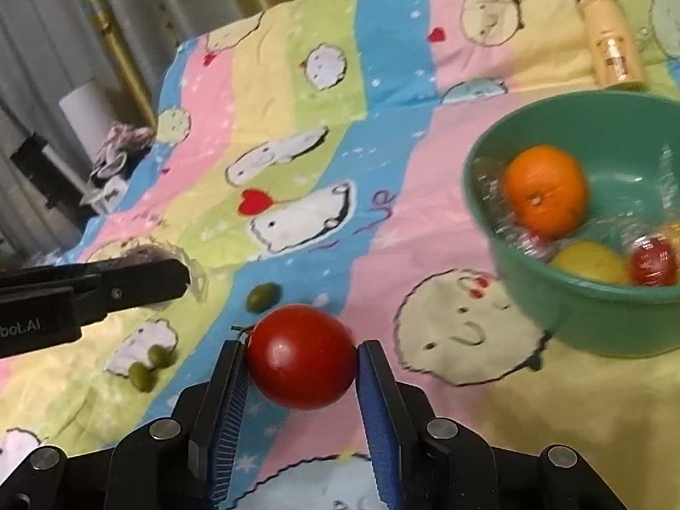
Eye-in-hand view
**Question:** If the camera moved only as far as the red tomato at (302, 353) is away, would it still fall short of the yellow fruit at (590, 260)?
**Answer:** yes

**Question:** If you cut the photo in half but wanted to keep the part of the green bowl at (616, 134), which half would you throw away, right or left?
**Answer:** left

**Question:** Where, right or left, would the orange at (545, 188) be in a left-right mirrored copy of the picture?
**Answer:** left

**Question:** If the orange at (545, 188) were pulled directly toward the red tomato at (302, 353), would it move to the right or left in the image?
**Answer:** left

